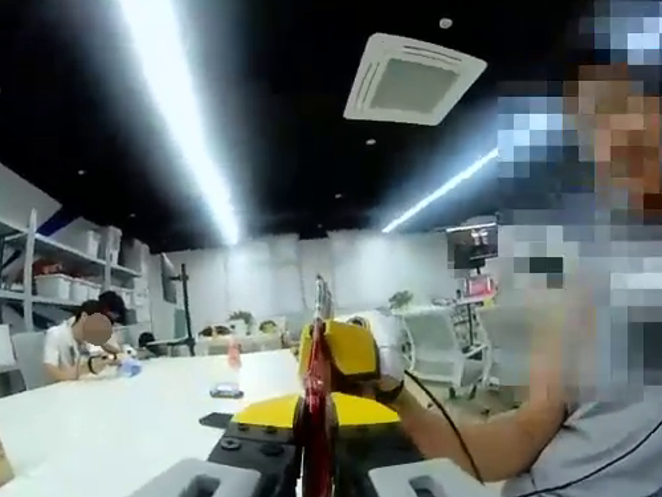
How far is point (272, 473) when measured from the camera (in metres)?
0.053

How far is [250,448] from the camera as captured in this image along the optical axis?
0.194 ft

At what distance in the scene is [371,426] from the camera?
66mm

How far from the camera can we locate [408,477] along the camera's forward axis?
0.050 meters

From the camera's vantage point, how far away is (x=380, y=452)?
5.8 cm

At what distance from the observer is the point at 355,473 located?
53mm

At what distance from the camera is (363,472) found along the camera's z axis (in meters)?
0.054
